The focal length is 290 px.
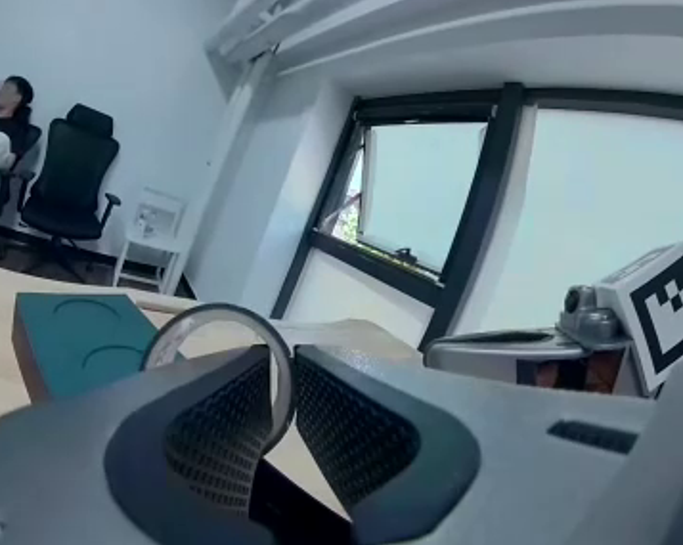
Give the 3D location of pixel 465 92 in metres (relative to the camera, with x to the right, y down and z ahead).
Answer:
(0.615, -0.798, 1.155)

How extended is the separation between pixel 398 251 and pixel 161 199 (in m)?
1.799

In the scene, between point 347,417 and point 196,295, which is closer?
point 347,417

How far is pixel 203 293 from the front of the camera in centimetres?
199.2

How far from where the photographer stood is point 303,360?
0.100 meters

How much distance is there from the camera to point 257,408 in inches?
3.82

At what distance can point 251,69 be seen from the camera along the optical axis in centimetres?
165.9

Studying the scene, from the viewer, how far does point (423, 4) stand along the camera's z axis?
3.015 feet

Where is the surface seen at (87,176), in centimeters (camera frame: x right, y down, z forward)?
(-174.6, -58.9, 143.8)

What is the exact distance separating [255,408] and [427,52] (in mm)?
1346

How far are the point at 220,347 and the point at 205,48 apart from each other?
2453 millimetres

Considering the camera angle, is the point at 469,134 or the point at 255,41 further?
the point at 255,41

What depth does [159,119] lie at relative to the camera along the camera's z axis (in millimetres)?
1728

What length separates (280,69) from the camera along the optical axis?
183.5cm

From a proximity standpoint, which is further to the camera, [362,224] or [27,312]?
[362,224]

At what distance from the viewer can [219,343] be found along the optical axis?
0.490 meters

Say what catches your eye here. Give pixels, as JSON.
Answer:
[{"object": "thin ring", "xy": [220, 308]}]

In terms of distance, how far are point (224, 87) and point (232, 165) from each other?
2.389ft
